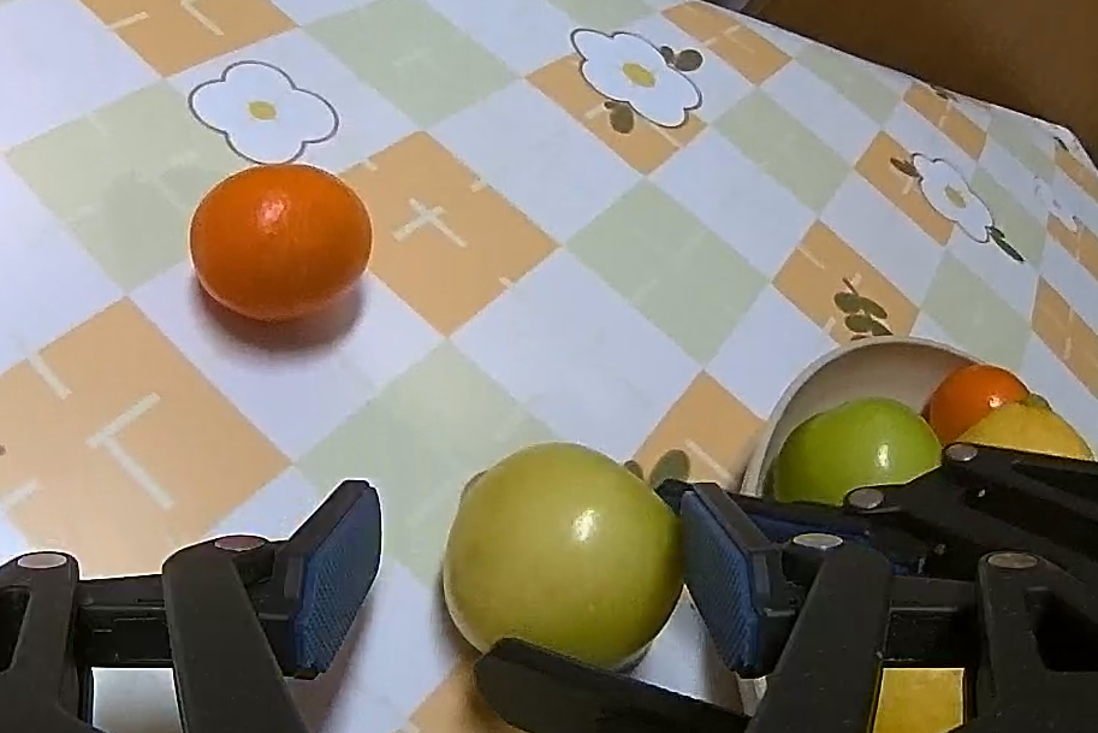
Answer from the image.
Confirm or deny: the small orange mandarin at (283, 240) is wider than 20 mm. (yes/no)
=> Yes
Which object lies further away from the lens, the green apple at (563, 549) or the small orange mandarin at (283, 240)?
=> The small orange mandarin
